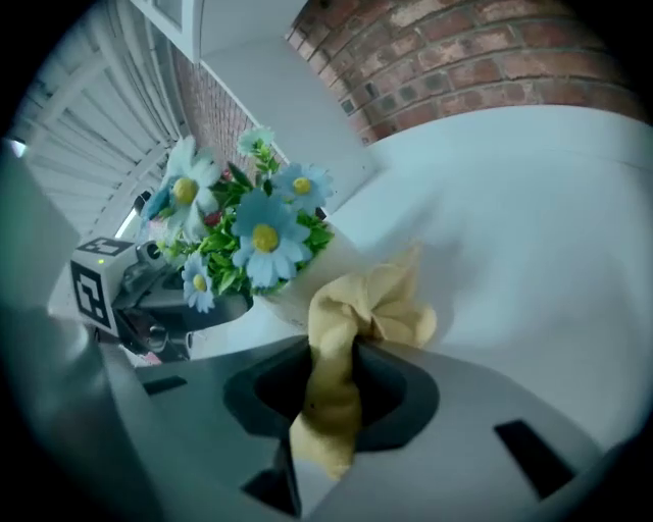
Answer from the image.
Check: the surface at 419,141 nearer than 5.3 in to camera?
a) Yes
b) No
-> b
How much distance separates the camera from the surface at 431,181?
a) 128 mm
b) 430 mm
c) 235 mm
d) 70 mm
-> c
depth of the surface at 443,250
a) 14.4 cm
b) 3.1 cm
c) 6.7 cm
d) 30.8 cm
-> a
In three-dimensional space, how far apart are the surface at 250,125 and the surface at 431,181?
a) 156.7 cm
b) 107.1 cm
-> b
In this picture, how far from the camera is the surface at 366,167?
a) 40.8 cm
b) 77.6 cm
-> a
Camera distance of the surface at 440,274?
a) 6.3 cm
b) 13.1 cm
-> b
